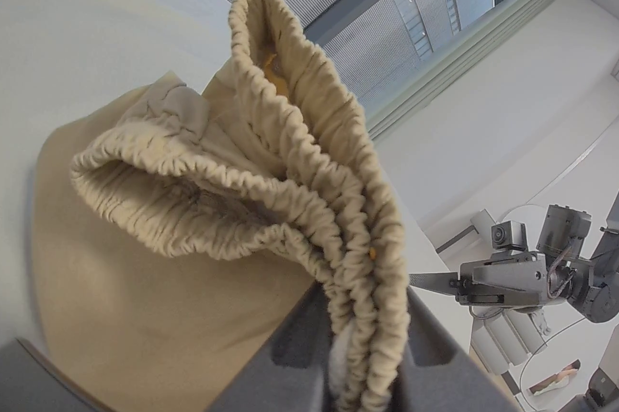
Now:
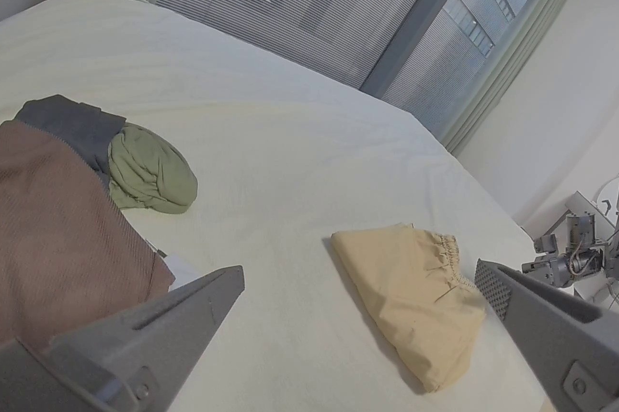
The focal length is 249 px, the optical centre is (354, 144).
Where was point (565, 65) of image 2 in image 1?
[497, 89]
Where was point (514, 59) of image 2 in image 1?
[450, 69]
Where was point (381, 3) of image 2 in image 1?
out of view
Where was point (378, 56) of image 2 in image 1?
[310, 21]
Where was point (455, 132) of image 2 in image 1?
[372, 127]
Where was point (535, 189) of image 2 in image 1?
[442, 202]
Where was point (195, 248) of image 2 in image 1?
out of view
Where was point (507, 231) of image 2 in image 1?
[408, 241]
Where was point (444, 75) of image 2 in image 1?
[375, 64]
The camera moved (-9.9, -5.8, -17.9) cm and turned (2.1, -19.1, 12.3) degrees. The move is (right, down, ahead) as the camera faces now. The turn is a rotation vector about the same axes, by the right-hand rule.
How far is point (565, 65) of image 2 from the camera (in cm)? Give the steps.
Same point in image 1: (497, 89)
Lens distortion: too large to triangulate
Depth by eye: about 161.4 cm
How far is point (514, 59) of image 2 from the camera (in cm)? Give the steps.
Same point in image 1: (450, 69)
Lens distortion: too large to triangulate
Depth by eye: about 174.0 cm
